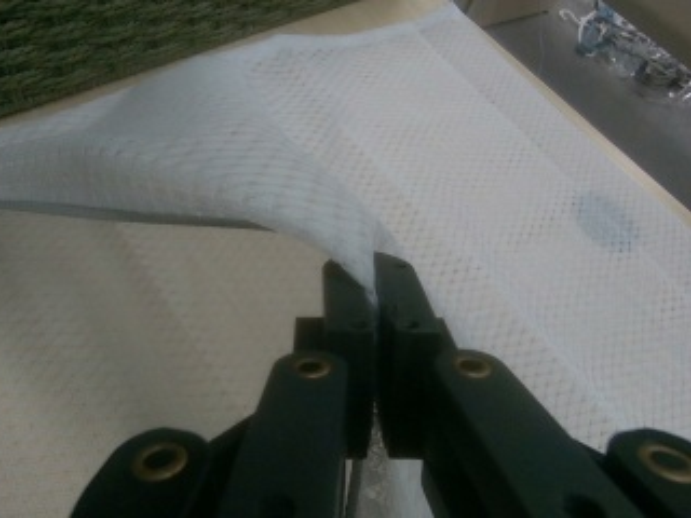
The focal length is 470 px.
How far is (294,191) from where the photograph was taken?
0.13 m

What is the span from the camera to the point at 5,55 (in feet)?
0.70

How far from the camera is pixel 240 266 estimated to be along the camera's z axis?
234 mm

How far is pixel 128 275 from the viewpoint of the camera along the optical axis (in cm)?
21.7

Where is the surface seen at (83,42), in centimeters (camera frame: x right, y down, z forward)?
(-13.7, -11.4, 23.7)

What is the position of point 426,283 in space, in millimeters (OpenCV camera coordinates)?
(45, 14, 268)

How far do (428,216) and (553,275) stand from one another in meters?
0.09

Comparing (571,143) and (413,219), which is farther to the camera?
(571,143)

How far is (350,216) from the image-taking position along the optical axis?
12.3 cm

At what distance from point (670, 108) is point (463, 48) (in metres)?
1.91

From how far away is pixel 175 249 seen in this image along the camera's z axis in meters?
0.23

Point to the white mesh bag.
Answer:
(556, 162)

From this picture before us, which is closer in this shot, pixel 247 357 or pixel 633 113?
pixel 247 357

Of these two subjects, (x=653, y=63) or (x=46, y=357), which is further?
(x=653, y=63)

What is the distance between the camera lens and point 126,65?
0.27 m

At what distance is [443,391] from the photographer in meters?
0.07

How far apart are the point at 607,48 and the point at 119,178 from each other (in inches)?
83.67

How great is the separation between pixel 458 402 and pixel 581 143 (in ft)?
1.23
